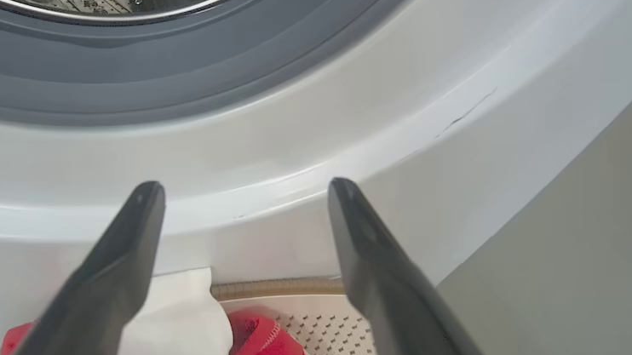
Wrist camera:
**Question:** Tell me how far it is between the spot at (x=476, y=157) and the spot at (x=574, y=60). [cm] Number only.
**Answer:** 7.3

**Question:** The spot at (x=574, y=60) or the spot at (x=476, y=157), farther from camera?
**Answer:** spot at (x=476, y=157)

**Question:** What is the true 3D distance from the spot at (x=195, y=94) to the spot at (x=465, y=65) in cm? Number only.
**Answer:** 14.9

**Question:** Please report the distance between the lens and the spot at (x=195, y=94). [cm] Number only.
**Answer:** 22.8

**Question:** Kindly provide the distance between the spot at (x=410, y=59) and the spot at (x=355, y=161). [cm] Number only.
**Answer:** 7.8

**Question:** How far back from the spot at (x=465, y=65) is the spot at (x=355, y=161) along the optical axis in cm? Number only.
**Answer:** 4.3

